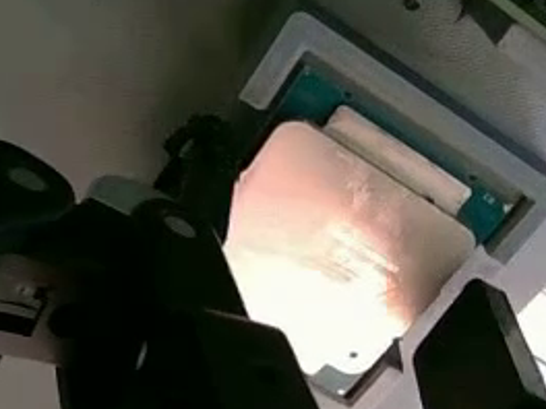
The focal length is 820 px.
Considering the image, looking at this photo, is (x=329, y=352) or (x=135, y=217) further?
(x=329, y=352)

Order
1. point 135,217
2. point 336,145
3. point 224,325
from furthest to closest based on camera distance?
point 336,145
point 135,217
point 224,325

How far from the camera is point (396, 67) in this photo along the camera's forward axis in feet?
0.468

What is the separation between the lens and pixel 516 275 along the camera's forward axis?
0.165m

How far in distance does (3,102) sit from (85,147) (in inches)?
0.66

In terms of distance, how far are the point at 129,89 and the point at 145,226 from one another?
4.3cm

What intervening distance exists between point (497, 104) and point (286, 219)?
0.044m

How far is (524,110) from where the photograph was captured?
15.0 cm

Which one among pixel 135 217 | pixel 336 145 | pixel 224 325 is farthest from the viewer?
pixel 336 145

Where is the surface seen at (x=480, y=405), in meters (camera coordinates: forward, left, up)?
(0.133, -0.035, -0.033)

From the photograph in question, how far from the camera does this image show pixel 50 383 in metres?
0.182

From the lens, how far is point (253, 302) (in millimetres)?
153

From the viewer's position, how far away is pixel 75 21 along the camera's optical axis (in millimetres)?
147

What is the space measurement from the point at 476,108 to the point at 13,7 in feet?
0.273

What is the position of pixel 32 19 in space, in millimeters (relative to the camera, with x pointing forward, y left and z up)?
(147, 42, 32)

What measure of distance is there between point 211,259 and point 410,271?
0.049 metres

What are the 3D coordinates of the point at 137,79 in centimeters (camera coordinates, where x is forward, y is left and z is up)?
(15.1, 2.4, 2.2)

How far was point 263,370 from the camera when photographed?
90 mm

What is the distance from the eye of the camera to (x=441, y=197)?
0.474 ft

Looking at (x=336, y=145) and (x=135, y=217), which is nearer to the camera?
(x=135, y=217)

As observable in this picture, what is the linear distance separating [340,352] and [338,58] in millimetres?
56

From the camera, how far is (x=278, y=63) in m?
0.136
